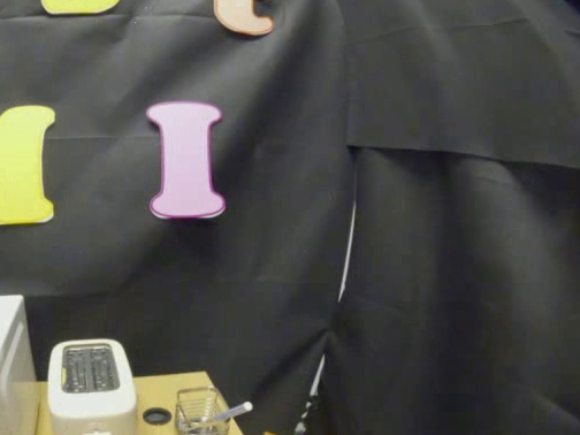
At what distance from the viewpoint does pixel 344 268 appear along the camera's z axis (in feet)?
3.41

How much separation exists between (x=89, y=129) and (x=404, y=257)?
797 mm

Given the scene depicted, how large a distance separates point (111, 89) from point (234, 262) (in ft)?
1.83

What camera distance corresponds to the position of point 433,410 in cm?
71.8

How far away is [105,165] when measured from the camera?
0.74 m

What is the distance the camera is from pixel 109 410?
374mm

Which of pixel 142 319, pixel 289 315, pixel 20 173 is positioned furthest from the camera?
pixel 289 315

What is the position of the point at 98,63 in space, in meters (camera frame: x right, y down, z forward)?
(-0.393, -0.442, 0.724)

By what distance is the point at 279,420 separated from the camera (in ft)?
3.33

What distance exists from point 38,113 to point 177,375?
799 millimetres

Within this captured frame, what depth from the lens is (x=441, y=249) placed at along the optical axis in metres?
0.79

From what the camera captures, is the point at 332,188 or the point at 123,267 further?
the point at 332,188

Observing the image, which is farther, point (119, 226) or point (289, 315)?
point (289, 315)

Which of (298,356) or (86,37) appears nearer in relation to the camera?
(86,37)

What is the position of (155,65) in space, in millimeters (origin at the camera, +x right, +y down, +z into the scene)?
(-272, -431, 782)

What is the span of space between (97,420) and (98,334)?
424 mm

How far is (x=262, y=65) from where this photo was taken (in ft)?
2.90

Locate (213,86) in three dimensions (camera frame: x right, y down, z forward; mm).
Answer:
(-153, -364, 837)

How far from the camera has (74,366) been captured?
1.551 feet

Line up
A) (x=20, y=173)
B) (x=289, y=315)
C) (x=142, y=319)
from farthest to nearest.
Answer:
1. (x=289, y=315)
2. (x=142, y=319)
3. (x=20, y=173)

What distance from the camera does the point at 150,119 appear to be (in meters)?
0.78

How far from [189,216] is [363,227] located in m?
0.46

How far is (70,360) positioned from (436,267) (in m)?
0.79
